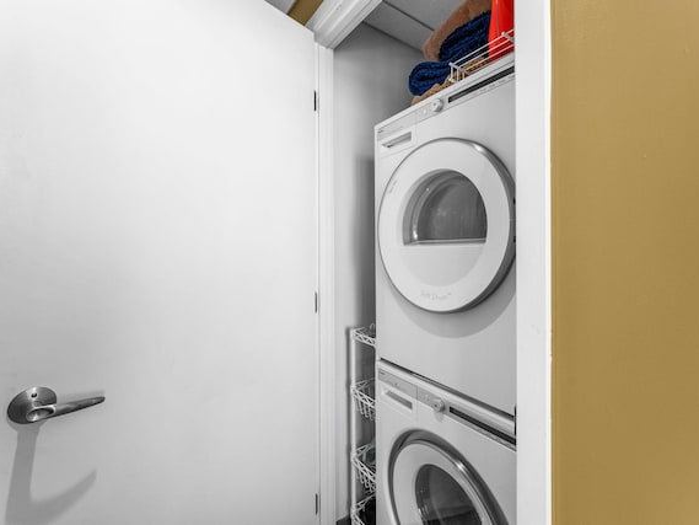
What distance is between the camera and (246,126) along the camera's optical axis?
104 cm

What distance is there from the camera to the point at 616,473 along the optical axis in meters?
0.42

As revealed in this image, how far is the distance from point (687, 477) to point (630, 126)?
0.44m

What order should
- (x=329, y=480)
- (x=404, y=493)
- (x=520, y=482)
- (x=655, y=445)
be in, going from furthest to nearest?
(x=329, y=480) → (x=404, y=493) → (x=520, y=482) → (x=655, y=445)

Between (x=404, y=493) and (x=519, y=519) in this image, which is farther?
(x=404, y=493)

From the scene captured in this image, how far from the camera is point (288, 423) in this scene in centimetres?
118

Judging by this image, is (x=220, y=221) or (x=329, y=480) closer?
(x=220, y=221)

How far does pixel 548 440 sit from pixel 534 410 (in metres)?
0.05

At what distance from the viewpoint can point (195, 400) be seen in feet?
3.14

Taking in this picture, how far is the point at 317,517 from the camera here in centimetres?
129

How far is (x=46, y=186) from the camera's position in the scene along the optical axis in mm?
730

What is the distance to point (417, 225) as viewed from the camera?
1.07 m

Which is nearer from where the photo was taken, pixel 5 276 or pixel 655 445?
pixel 655 445

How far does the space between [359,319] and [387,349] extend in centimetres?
39

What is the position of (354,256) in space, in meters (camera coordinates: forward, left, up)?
(1.47, -0.03, 0.03)

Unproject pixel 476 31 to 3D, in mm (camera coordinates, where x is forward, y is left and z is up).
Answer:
(1003, -409, 743)

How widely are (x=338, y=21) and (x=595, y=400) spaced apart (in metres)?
1.35

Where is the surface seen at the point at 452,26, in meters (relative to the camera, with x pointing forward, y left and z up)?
(1.05, -0.35, 0.79)

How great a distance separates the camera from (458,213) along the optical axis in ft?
3.22

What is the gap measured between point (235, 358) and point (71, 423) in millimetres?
394

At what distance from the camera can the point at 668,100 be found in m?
0.37

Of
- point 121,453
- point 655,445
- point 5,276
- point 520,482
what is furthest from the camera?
point 121,453

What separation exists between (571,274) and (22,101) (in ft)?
3.63
